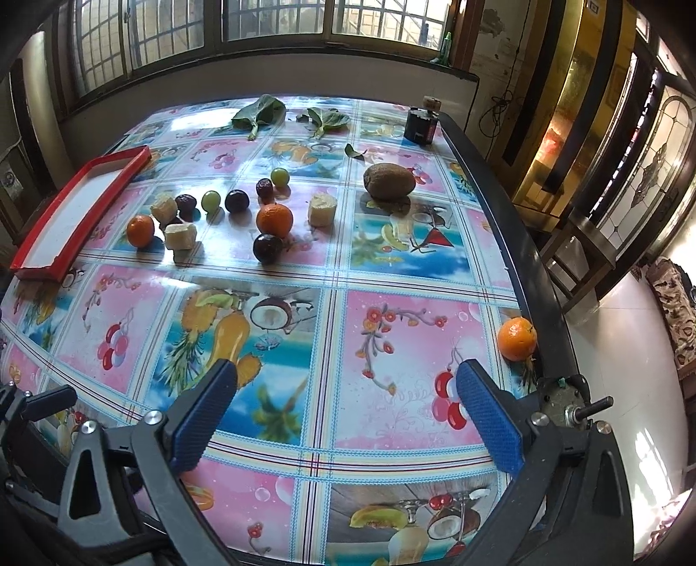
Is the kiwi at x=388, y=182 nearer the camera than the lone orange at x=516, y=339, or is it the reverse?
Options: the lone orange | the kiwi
the lone orange
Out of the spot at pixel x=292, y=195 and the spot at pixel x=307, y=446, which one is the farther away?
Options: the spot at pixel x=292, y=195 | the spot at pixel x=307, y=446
the spot at pixel x=292, y=195
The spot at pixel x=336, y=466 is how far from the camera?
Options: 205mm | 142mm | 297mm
142mm
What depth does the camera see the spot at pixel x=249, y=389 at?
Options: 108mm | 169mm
169mm
